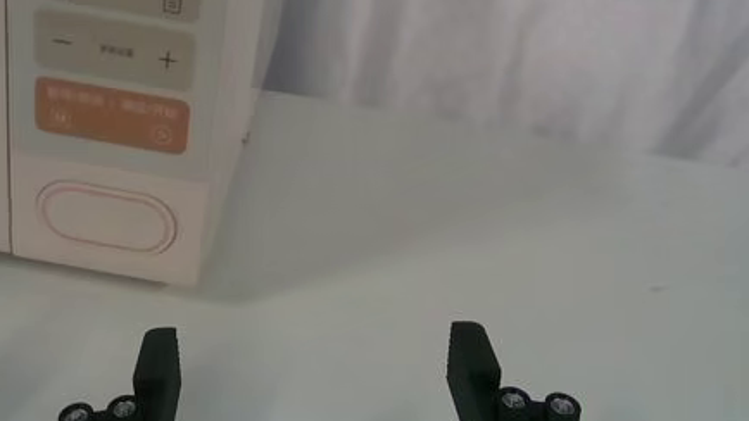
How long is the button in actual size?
Roughly 6cm
